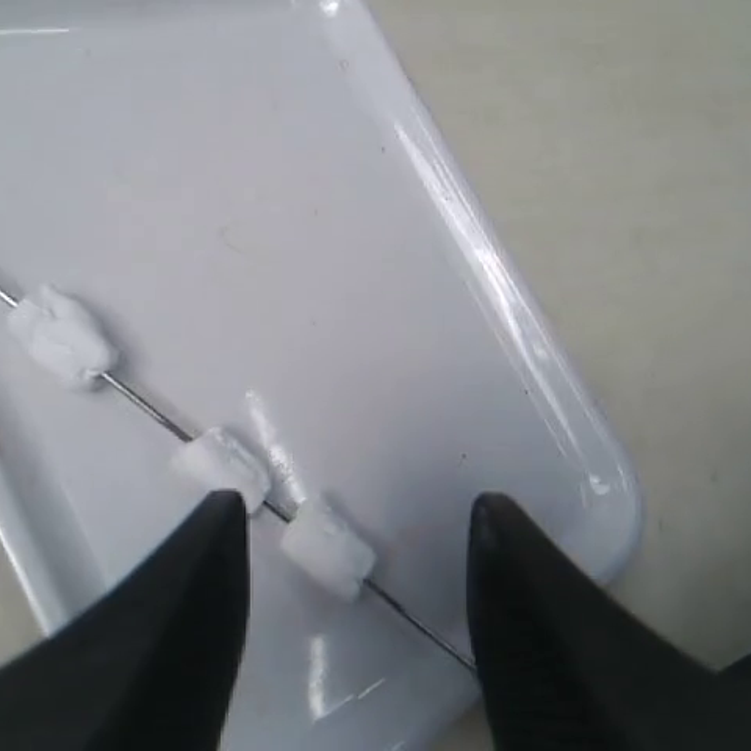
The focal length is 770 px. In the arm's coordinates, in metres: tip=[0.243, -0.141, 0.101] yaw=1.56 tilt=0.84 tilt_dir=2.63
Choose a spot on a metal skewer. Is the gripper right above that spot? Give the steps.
Metal skewer: at (122, 387)
Going straight down, the gripper lands at: (178, 578)
Gap right in the picture ≈ -0.020 m
Gap up in the picture ≈ 0.050 m
Picture right, in the arm's axes = (cos(yaw), sin(yaw)) = (cos(1.56), sin(1.56)) = (0.011, 1.000)
Picture up, in the arm's axes = (-sin(yaw), cos(yaw)) = (-1.000, 0.011)
Move = gap right * picture right + gap up * picture up = -0.020 * (0.011, 1.000) + 0.050 * (-1.000, 0.011) = (-0.050, -0.019) m
Target = tip + move = (0.243, -0.141) + (-0.050, -0.019) = (0.193, -0.160) m
Length of the move = sqrt((-0.050)^2 + (-0.019)^2) = 0.053 m
Lined up (within 0.02 m)? 0.053 >= 0.02, so no
